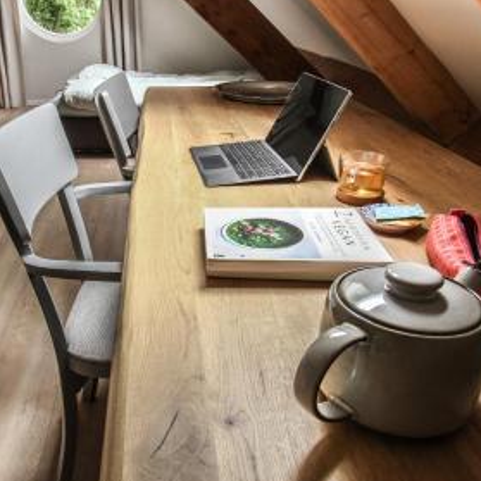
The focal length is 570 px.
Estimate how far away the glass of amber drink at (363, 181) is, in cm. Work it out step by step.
Edges: (360, 150), (360, 205)
Actual span ≈ 11.1 cm
Apparent span = 205 - 150 = 55 px
Depth = focal length · actual span / apparent span = 570 · 11.1 / 55 = 115.0 cm
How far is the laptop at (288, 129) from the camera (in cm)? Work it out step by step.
Edges: (205, 186), (350, 91)
Actual span ≈ 41.2 cm
Apparent span = √((350 - 205)² + (186 - 91)²) = 173 px
Depth = focal length · actual span / apparent span = 570 · 41.2 / 173 = 135.7 cm
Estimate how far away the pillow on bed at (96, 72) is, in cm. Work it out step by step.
Edges: (78, 71), (121, 71)
Actual span ≈ 34.0 cm
Apparent span = 121 - 78 = 43 px
Depth = focal length · actual span / apparent span = 570 · 34.0 / 43 = 450.7 cm
